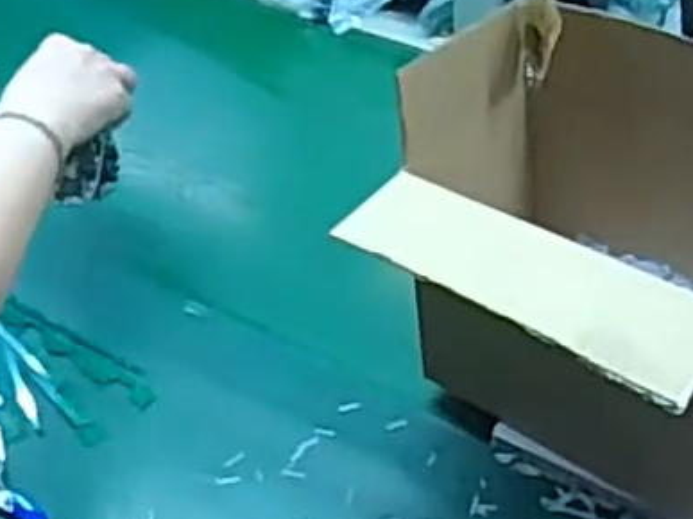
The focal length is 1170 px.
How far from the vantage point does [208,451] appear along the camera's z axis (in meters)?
0.760

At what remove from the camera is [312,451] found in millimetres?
746

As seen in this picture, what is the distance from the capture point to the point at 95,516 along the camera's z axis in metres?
0.729

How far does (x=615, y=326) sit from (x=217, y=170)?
0.550 metres

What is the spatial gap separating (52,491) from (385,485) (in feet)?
0.678

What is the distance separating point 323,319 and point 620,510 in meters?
0.267

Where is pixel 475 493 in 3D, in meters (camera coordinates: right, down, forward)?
(0.079, 0.142, 0.713)

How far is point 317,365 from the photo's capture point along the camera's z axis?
809mm

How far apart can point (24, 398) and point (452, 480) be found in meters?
0.296

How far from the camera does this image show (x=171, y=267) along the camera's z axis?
929 millimetres

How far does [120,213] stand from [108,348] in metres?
0.177

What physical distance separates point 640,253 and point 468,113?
145mm

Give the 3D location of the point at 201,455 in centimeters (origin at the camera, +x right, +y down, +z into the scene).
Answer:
(-9.1, 12.4, 75.7)

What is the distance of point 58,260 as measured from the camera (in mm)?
929

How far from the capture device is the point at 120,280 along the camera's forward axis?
2.992ft

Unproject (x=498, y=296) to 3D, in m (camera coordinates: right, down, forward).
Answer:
(0.078, 0.019, 0.592)

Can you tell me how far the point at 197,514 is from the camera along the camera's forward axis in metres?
0.723

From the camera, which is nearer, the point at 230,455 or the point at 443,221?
the point at 443,221

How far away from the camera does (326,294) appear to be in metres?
0.884
